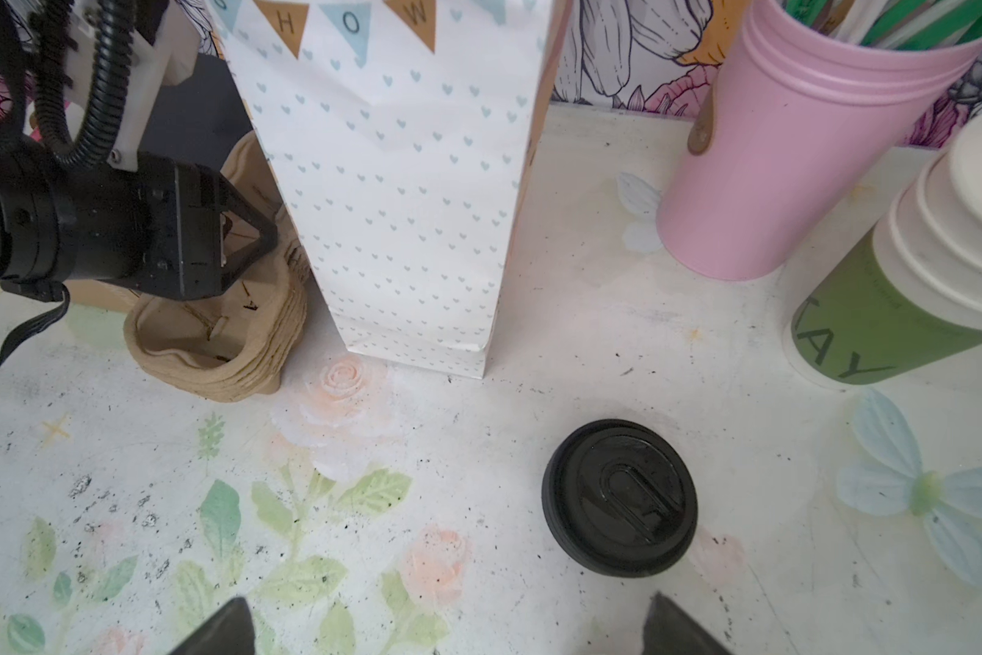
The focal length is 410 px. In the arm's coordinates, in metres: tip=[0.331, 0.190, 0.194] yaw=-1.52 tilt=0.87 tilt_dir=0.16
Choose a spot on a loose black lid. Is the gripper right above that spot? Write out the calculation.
Loose black lid: pixel (619, 499)
Spot straight below the gripper: (478, 586)
Error right in the picture ~ 0.085 m
Error up in the picture ~ 0.045 m
Picture right, in the arm's axes = (cos(yaw), sin(yaw)) = (cos(-1.52), sin(-1.52)) = (0.051, -0.999)
Picture up, in the arm's axes = (-sin(yaw), cos(yaw)) = (0.999, 0.051)
Move = error right * picture right + error up * picture up = 0.085 * (0.051, -0.999) + 0.045 * (0.999, 0.051) = (0.049, -0.083) m
Target = tip + move = (0.331, 0.190) + (0.049, -0.083) = (0.380, 0.107) m
Distance to move = sqrt(0.049**2 + (-0.083)**2) = 0.096 m
Lined up (within 0.02 m)? 0.096 >= 0.02, so no
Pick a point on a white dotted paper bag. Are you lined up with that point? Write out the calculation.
White dotted paper bag: pixel (400, 187)
Spot straight below the gripper: (478, 586)
Error right in the picture ~ -0.020 m
Error up in the picture ~ 0.145 m
Picture right, in the arm's axes = (cos(yaw), sin(yaw)) = (cos(-1.52), sin(-1.52)) = (0.051, -0.999)
Picture up, in the arm's axes = (-sin(yaw), cos(yaw)) = (0.999, 0.051)
Move = error right * picture right + error up * picture up = -0.020 * (0.051, -0.999) + 0.145 * (0.999, 0.051) = (0.144, 0.027) m
Target = tip + move = (0.331, 0.190) + (0.144, 0.027) = (0.475, 0.217) m
Distance to move = sqrt(0.144**2 + 0.027**2) = 0.147 m
Lined up (within 0.02 m)? 0.147 >= 0.02, so no
